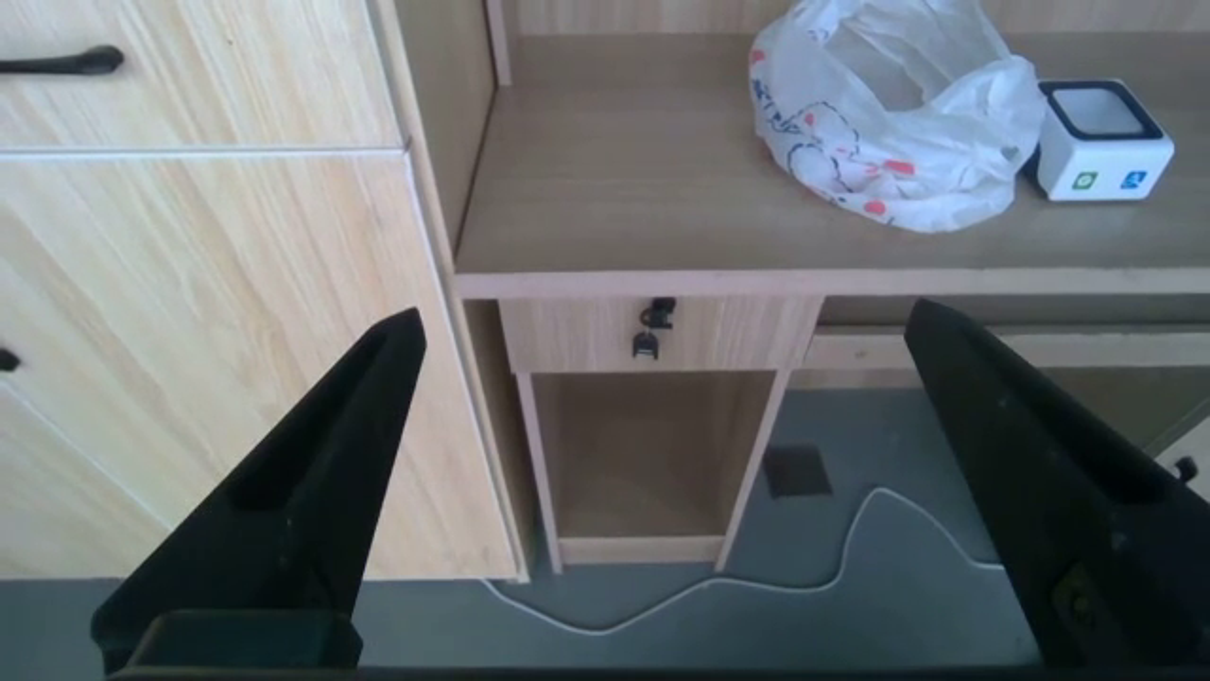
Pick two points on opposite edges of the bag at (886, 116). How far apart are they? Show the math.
Real size: about 24.0 cm
Opposite edges: (757, 116), (1042, 116)
Size in the image = 1042 - 757 = 285 px
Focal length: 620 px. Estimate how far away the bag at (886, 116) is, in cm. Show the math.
Depth = focal length * real size / size in the image = 620 * 24.0 / 285 = 52.2 cm
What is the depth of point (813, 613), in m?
1.027
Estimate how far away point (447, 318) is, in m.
0.546
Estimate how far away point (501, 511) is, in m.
0.821
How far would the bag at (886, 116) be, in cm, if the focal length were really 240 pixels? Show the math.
Depth = focal length * real size / size in the image = 240 * 24.0 / 285 = 20.2 cm
